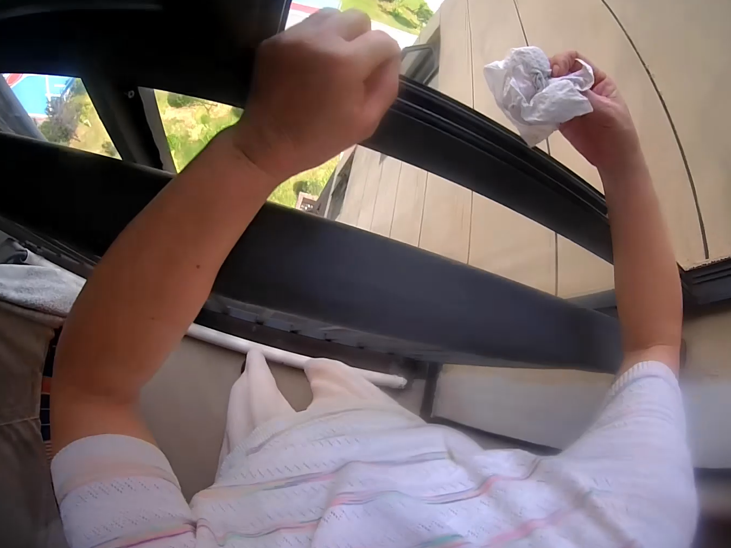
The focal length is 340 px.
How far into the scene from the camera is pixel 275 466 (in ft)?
0.77

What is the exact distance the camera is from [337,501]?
179mm

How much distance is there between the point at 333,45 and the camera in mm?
138

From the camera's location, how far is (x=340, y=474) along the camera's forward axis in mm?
223

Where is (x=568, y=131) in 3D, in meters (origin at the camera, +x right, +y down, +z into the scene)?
(0.187, -0.129, 0.246)

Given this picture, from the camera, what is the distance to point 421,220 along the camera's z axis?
219.8 centimetres

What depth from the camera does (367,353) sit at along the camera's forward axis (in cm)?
125.0

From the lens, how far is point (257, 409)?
501 mm

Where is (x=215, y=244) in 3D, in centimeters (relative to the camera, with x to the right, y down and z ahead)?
(-8.5, -1.6, 17.5)

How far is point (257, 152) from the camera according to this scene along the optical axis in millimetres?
167

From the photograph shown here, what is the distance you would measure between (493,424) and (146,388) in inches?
44.49

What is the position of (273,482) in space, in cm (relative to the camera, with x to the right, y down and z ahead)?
(-7.1, 16.3, 21.6)

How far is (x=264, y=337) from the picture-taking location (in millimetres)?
1094
